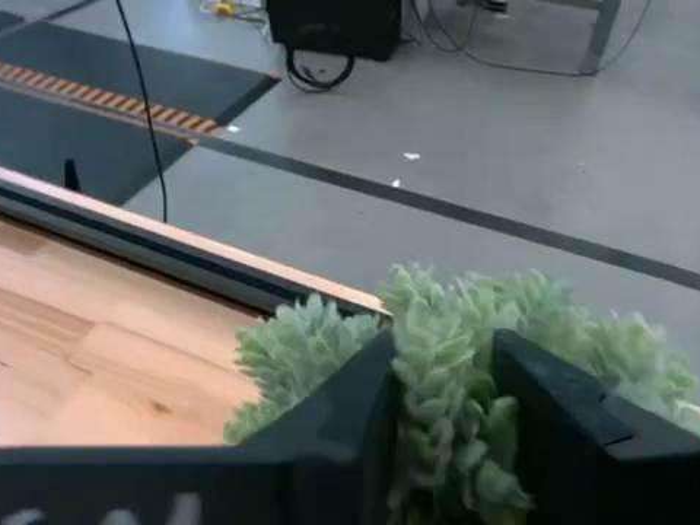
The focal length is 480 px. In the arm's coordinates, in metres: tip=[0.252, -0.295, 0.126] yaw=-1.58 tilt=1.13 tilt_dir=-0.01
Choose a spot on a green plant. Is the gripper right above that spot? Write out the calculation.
Green plant: at (446, 358)
Where the gripper would land: (452, 345)
Error right in the image ≈ -0.002 m
Error up in the image ≈ -0.008 m
Image right, in the arm's axes = (cos(yaw), sin(yaw)) = (cos(-1.58), sin(-1.58)) = (-0.009, -1.000)
Image up, in the arm's axes = (-sin(yaw), cos(yaw)) = (1.000, -0.009)
Move = error right × image right + error up × image up = -0.002 × (-0.009, -1.000) + (-0.008) × (1.000, -0.009) = (-0.008, 0.002) m
Target = tip + move = (0.252, -0.295) + (-0.008, 0.002) = (0.244, -0.293) m
Distance to move = √((-0.008)² + 0.002²) = 0.008 m
Lined up (within 0.02 m)? 0.008 < 0.02, so yes
